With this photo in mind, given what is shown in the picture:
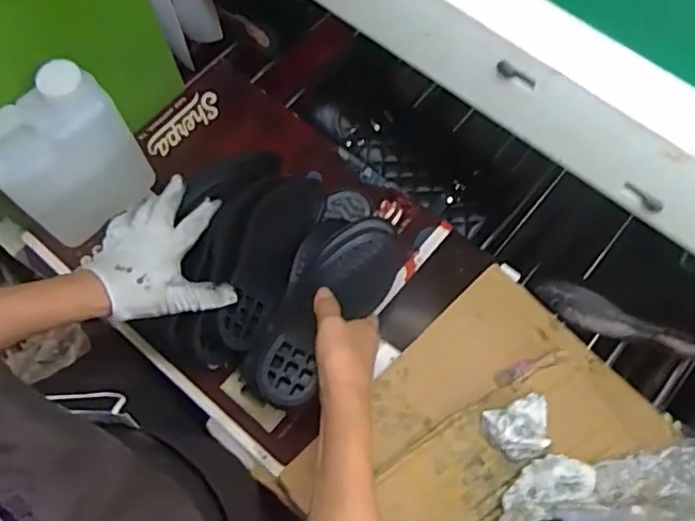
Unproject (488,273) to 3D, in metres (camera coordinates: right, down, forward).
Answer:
(0.154, 0.015, 0.661)

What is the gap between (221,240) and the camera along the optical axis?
24.20 inches

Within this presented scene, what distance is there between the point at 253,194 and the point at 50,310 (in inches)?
8.85

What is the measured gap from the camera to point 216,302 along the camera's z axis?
56.9 centimetres

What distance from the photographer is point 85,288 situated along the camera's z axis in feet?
1.751

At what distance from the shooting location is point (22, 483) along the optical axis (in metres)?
0.247

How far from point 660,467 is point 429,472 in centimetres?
22.0

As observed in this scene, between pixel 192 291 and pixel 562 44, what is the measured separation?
0.377 metres

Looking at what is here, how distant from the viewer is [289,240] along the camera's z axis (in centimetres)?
65.5

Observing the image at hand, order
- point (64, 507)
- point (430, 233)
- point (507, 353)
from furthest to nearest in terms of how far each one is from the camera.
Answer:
1. point (430, 233)
2. point (507, 353)
3. point (64, 507)

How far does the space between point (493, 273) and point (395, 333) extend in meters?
0.126

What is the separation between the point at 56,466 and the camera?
0.864 feet

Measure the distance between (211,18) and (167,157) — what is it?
0.654 ft

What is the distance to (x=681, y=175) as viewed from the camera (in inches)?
14.59

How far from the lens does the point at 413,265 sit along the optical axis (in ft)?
2.261

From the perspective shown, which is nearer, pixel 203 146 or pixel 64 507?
pixel 64 507

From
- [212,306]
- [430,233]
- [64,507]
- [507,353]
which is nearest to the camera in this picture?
[64,507]

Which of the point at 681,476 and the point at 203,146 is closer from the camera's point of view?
the point at 681,476

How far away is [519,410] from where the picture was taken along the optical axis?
1.888ft

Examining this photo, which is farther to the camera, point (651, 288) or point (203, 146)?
point (203, 146)

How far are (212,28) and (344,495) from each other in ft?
2.083

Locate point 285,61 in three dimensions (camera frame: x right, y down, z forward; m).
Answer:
(-0.085, -0.273, 0.832)

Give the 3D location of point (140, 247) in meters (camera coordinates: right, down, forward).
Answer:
(-0.200, -0.013, 0.589)
